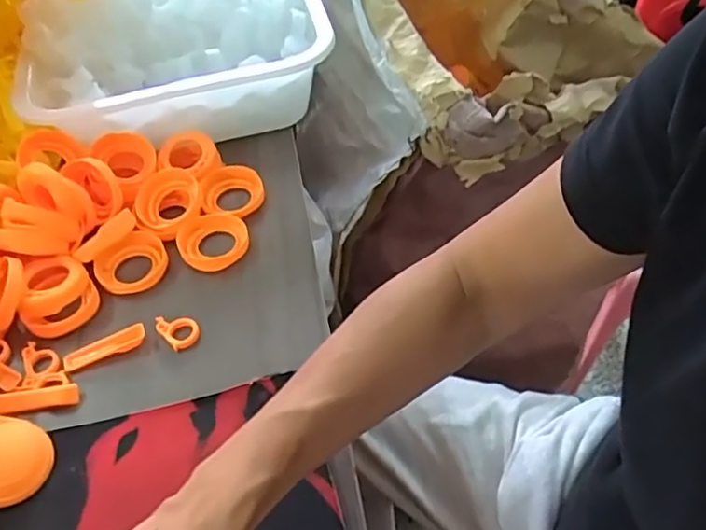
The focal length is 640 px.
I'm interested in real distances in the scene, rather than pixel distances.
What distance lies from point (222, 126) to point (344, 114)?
238mm

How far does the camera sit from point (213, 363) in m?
0.460

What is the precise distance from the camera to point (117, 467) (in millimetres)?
412

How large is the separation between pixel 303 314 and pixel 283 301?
0.023 meters

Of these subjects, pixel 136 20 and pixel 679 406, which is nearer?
pixel 679 406

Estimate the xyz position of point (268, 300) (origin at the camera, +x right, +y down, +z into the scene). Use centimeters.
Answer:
(-6.7, 2.8, 50.3)

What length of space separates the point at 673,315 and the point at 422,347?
5.29 inches

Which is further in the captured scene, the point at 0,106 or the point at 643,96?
the point at 0,106

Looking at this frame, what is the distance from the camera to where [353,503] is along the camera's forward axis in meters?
0.387

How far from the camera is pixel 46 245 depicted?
0.508 metres

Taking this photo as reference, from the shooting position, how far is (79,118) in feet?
1.807

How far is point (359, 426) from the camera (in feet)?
1.159

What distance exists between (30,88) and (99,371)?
0.972ft

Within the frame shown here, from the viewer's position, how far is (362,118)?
806mm

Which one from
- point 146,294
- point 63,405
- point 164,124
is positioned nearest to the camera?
point 63,405

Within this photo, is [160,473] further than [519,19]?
No

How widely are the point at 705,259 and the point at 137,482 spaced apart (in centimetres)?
34.5

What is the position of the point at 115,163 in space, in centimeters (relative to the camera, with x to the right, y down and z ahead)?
(-22.0, -9.4, 58.9)

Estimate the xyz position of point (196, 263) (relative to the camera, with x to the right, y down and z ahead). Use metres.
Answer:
(-0.127, -0.001, 0.516)

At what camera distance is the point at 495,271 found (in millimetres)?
359

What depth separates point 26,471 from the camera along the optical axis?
16.00 inches

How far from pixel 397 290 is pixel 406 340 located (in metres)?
0.035

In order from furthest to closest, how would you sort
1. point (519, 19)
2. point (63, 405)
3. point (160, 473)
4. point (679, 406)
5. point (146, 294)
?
1. point (519, 19)
2. point (146, 294)
3. point (63, 405)
4. point (160, 473)
5. point (679, 406)
